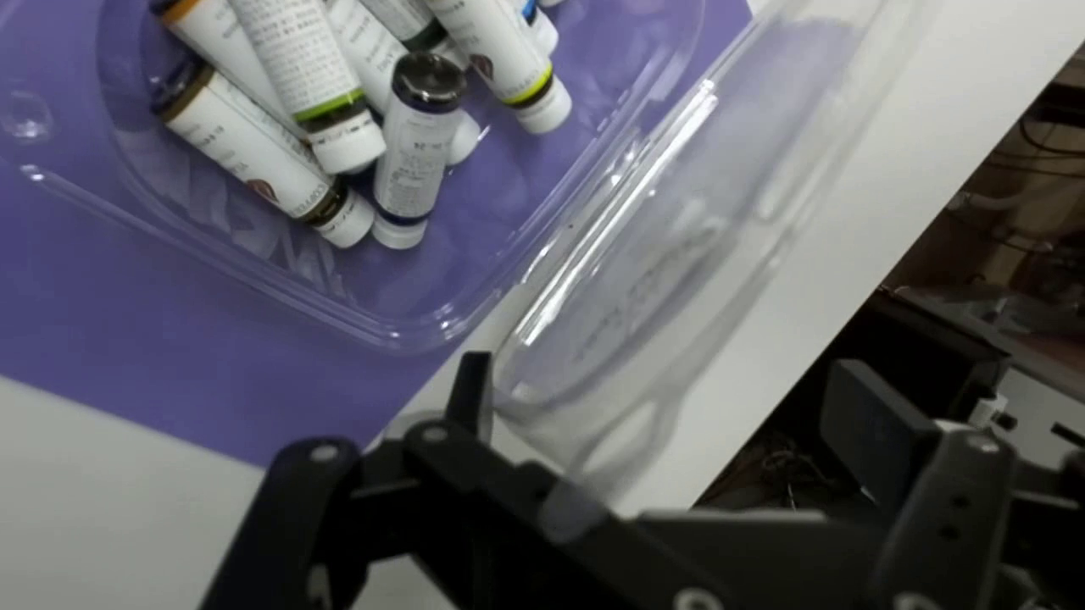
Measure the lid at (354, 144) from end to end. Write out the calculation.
Actual size ~ 2.2 cm
Edge pixels: (318, 160), (380, 133)
Size in the image = sqrt((380 - 318)**2 + (160 - 133)**2) = 68 px
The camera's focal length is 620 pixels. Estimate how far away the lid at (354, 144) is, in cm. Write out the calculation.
Distance from the camera = focal length * actual size / size in the image = 620 * 2.2 / 68 = 20.1 cm
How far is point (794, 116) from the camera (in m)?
0.38
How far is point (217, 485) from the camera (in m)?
0.29
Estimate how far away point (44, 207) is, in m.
0.20
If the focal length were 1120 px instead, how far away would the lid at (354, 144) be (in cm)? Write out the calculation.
Distance from the camera = focal length * actual size / size in the image = 1120 * 2.2 / 68 = 36.2 cm
